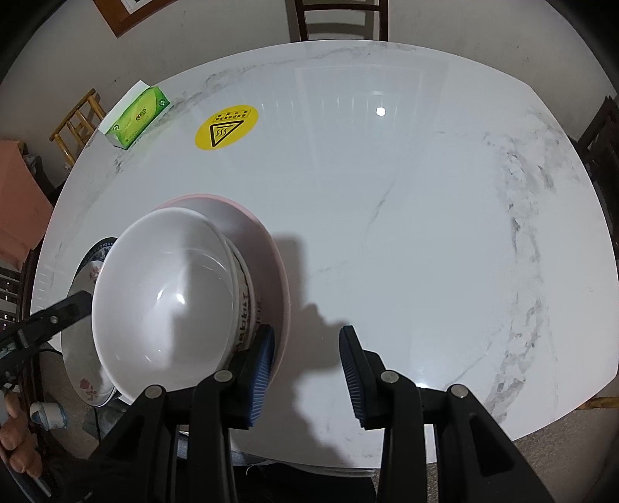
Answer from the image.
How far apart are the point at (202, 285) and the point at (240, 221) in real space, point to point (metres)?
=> 0.050 metres.
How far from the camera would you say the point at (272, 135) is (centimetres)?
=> 25.7 centimetres.
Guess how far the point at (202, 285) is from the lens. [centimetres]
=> 14.5 centimetres.
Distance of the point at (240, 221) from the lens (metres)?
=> 0.130 metres.
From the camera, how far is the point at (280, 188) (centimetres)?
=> 23.1 centimetres.
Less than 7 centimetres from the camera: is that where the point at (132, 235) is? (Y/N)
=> N.
